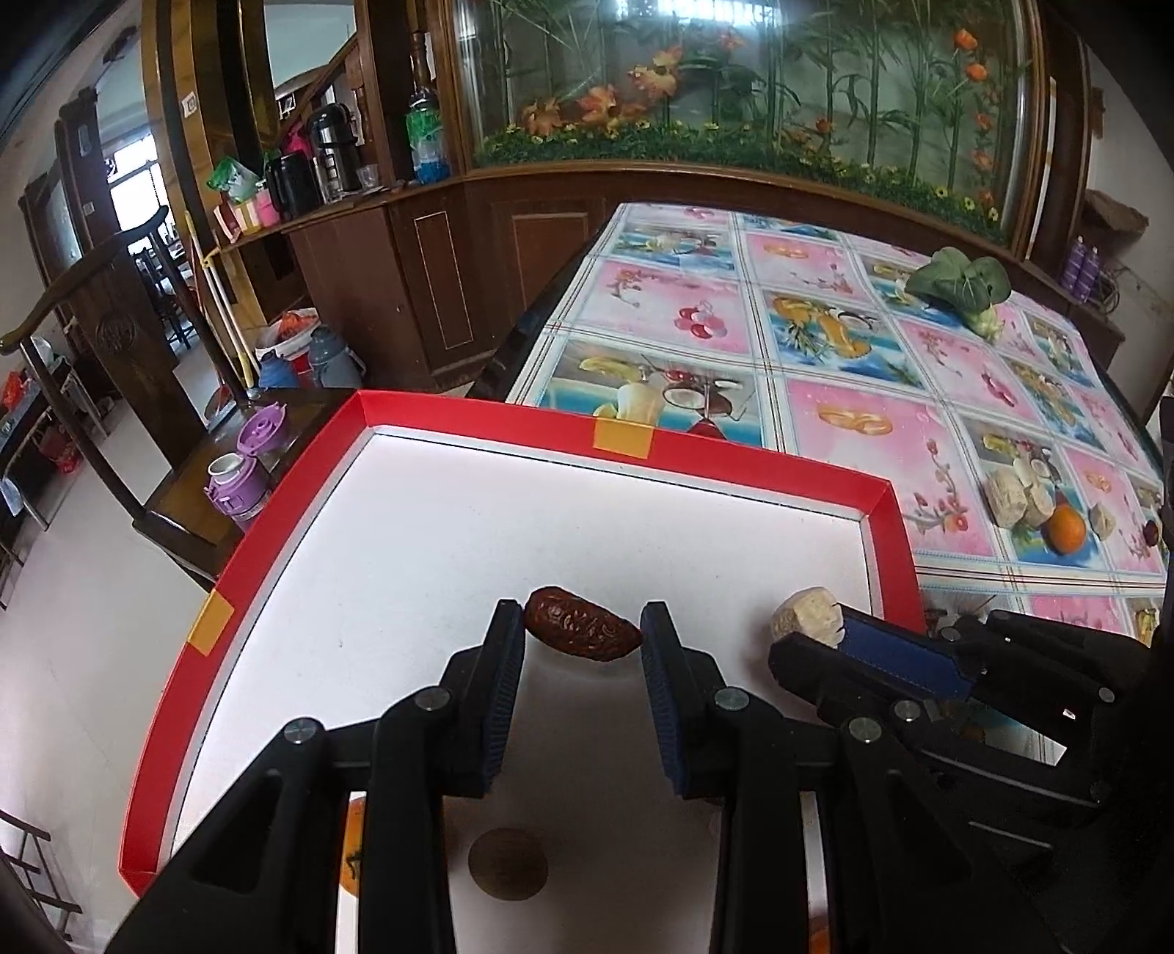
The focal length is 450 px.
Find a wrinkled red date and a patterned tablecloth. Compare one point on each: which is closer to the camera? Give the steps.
Wrinkled red date: at (579, 635), depth ~ 11.4 cm
Patterned tablecloth: at (844, 368), depth ~ 27.3 cm
Compare the depths: 11.4 < 27.3
Closer: wrinkled red date
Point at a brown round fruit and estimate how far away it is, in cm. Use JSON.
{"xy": [507, 863], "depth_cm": 9.0}
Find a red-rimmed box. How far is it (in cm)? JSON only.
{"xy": [624, 439], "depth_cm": 18.9}
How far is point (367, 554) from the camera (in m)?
0.17
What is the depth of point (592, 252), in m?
0.38
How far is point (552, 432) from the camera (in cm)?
19.5
